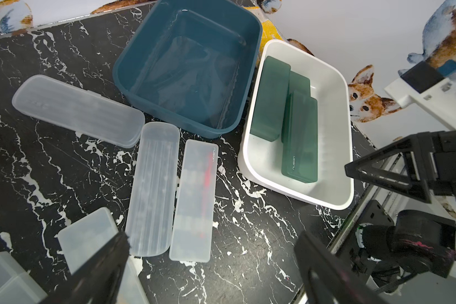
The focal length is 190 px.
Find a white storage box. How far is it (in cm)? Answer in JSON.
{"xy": [330, 192], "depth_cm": 40.3}
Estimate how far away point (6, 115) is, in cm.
32.1
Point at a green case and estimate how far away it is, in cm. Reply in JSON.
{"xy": [269, 107], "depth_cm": 40.8}
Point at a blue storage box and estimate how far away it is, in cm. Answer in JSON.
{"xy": [186, 62], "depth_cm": 45.7}
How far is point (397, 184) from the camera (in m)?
0.20
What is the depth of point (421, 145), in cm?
18.2
